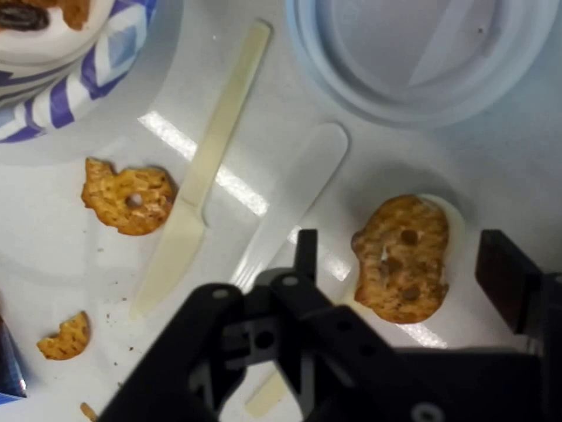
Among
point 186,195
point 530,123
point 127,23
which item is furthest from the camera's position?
point 186,195

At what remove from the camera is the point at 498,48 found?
153 millimetres

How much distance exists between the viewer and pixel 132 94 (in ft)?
0.613

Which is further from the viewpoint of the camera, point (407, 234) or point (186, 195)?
point (186, 195)

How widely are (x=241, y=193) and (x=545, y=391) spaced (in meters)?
0.142

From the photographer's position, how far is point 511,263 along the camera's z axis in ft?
0.441

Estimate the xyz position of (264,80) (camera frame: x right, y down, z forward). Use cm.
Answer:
(-0.6, -5.3, 17.7)

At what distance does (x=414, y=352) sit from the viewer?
9.5 centimetres

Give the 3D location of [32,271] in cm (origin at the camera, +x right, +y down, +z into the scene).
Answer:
(-11.9, 2.9, 21.9)

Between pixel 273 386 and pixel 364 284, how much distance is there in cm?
7.7

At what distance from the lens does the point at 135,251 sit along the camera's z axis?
0.208 m

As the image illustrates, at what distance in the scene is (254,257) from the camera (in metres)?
0.199

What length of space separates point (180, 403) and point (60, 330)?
0.173 m

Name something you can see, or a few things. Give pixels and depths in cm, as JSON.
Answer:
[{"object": "broken crisp", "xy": [122, 217], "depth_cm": 19.8}, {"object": "pale knife", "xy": [205, 170], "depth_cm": 19.1}, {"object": "brown pretzel crisp", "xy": [408, 261], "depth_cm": 17.7}, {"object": "whitish fork", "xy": [290, 206], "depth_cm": 18.9}, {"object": "pale spoon", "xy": [455, 223], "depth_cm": 17.3}]

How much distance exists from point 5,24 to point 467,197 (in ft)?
0.651

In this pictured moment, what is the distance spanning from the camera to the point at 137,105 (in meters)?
0.188

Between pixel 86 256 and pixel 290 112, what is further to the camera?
pixel 86 256

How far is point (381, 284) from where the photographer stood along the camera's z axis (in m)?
0.179
